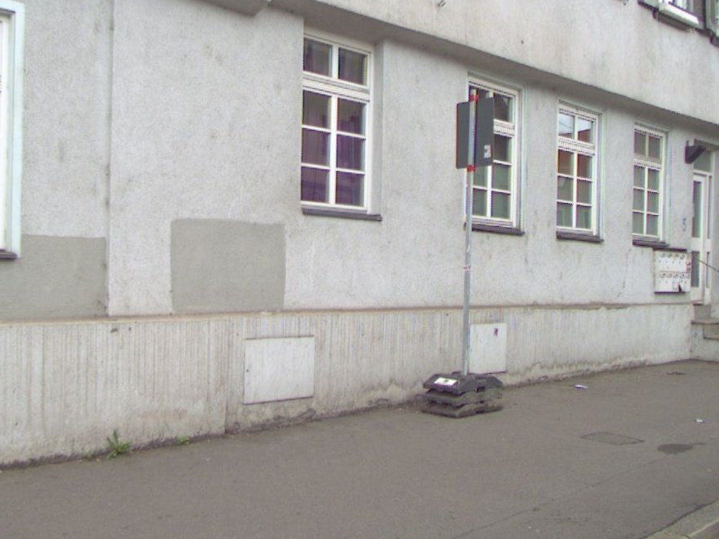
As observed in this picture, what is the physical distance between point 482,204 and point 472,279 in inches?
33.3

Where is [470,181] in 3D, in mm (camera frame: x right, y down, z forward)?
(1153, -915, 9066)

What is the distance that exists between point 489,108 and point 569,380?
3764mm

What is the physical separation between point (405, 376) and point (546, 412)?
4.44 feet

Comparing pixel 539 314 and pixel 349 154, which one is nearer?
pixel 349 154

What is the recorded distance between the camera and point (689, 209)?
1342cm

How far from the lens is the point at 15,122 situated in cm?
532

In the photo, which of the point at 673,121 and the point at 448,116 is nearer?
the point at 448,116

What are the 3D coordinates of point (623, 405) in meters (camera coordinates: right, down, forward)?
(2.62, 1.32, 8.74)

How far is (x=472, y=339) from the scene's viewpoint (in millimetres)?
9096

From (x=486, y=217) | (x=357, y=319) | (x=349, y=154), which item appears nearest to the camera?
(x=357, y=319)

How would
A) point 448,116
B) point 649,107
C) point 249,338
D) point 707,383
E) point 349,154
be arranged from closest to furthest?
1. point 249,338
2. point 349,154
3. point 448,116
4. point 707,383
5. point 649,107

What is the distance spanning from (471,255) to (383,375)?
4.60ft

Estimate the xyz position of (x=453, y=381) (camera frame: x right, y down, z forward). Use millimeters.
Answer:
(846, 1009, 7841)

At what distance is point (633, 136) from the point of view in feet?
39.4

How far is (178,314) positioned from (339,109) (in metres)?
2.70

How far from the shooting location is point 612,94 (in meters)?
11.5

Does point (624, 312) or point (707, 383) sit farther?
point (624, 312)

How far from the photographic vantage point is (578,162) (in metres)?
11.2

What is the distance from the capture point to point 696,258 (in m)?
13.4

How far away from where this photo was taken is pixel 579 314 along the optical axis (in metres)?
10.8

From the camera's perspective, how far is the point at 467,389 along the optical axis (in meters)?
7.86

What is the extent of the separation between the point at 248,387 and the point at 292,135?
2.17 meters
